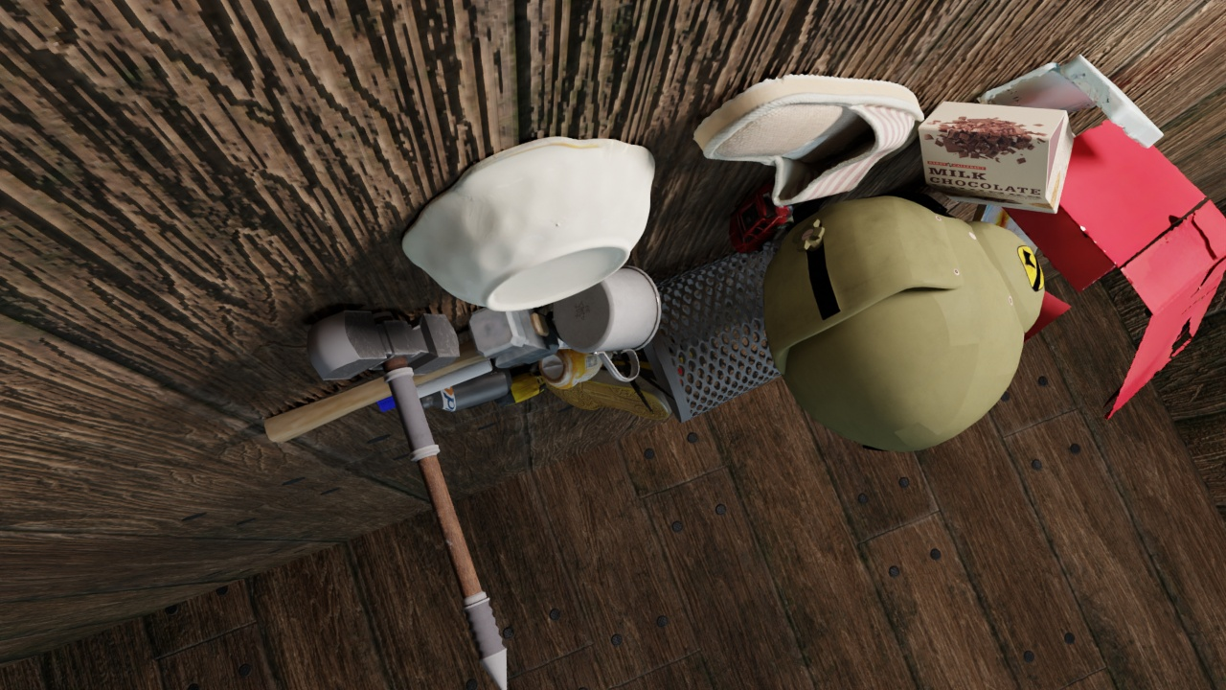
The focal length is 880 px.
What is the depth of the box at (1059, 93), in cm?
80.7
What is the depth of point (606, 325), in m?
0.81
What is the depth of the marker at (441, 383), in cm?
100.1
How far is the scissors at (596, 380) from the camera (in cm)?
89.9
